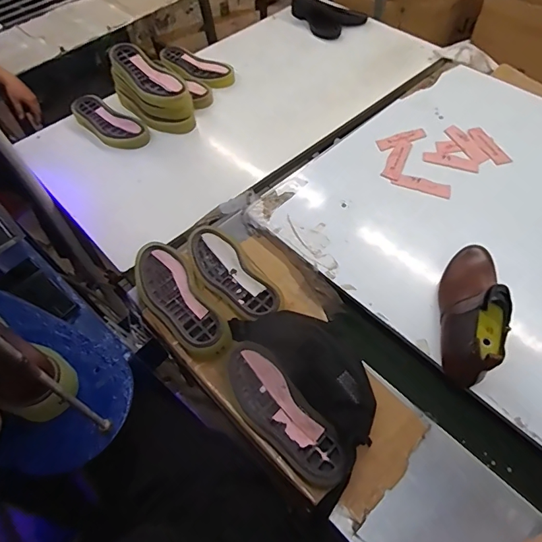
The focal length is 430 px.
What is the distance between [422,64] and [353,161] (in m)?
0.549

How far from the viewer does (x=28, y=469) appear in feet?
1.879

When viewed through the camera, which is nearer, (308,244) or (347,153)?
(308,244)

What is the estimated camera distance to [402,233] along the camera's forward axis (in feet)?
2.916

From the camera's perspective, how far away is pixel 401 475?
0.666 metres

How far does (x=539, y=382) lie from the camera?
2.304ft

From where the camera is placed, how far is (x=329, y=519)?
642mm

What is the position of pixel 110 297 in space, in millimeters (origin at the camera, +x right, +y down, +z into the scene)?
(-530, 88, 1411)

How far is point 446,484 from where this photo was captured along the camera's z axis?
66.9 cm

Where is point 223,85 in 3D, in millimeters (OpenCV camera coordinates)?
(-141, -556, 1281)

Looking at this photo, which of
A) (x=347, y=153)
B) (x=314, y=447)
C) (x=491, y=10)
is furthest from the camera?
(x=491, y=10)

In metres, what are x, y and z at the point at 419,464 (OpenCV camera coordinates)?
(0.238, 0.310, 0.684)

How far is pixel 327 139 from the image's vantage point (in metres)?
1.158

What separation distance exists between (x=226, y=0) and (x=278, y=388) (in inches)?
64.27

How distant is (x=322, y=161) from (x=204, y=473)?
720mm

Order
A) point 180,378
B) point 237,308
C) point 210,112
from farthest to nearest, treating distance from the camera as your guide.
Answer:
point 180,378 > point 210,112 > point 237,308

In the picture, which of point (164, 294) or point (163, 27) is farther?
point (163, 27)

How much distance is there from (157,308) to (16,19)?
1363 mm

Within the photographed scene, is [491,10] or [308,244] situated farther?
[491,10]

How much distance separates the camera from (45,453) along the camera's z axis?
0.577 m

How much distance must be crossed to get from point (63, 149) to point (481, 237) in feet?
3.439

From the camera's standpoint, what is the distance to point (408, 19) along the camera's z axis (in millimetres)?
2269

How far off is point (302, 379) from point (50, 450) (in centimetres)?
38.2
